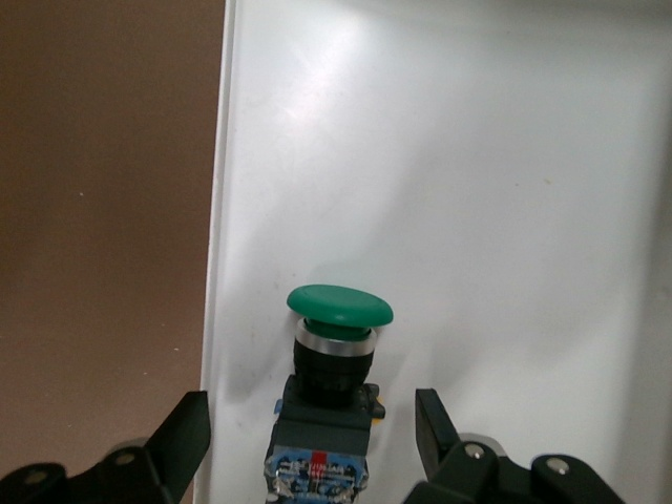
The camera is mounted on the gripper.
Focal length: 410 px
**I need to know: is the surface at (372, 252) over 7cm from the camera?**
yes

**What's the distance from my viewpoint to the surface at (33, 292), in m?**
around 0.250m

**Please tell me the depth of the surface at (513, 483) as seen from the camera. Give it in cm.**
around 10.1cm

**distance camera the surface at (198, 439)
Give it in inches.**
around 5.5in

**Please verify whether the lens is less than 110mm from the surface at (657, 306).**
no

